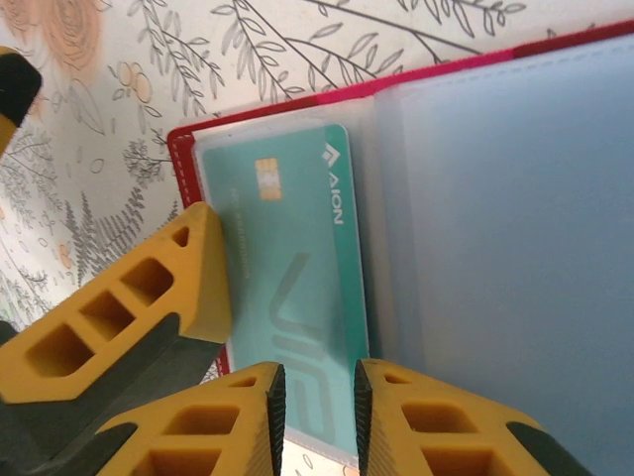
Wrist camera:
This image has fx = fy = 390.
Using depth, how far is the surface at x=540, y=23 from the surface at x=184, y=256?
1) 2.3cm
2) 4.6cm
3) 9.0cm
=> 3
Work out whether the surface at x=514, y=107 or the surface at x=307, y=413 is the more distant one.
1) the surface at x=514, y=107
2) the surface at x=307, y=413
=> 2
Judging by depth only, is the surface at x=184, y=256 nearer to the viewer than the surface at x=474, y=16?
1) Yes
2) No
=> 2
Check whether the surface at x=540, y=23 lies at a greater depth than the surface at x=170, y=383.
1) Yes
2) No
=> 2
